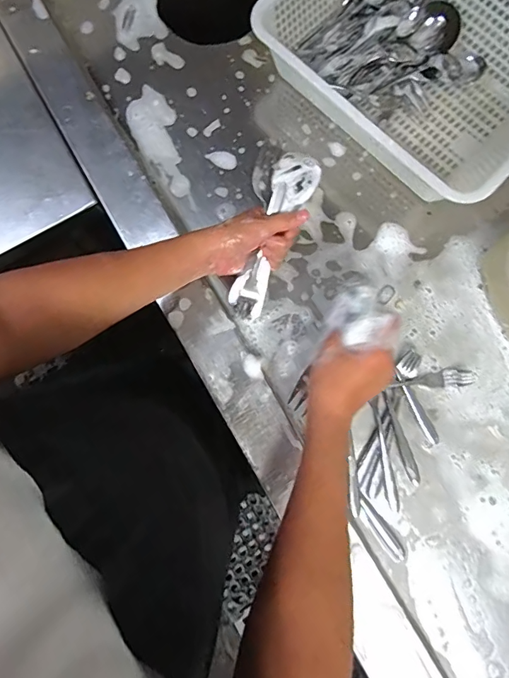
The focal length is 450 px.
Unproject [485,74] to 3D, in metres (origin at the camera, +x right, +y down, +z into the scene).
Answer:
(0.346, -0.398, 0.624)

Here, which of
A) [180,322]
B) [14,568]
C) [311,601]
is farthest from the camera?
[180,322]

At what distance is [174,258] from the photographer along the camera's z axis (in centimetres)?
49.7

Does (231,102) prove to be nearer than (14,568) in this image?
No

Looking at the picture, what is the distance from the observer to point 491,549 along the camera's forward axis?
60.7cm

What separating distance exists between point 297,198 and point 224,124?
0.204 metres

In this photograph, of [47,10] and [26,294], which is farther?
[47,10]

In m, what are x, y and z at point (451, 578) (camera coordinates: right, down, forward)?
(0.235, 0.279, 0.603)

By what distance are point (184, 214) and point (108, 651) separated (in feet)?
1.663

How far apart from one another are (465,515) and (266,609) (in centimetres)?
32.7

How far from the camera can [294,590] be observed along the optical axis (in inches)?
15.63

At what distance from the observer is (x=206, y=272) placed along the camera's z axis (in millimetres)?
537

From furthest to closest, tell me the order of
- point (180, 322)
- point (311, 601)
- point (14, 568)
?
point (180, 322), point (311, 601), point (14, 568)

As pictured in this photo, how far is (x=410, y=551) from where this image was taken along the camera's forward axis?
605mm

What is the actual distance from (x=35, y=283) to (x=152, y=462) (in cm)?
19.5

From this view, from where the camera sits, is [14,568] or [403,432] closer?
[14,568]

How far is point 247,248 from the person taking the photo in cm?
53.5

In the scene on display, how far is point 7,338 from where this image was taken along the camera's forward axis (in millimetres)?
376

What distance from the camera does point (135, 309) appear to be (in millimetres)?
484

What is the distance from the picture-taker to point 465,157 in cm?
64.1

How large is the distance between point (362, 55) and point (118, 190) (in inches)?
16.02

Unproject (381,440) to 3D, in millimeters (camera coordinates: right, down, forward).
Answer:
(161, 121, 607)

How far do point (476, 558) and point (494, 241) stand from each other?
0.406m
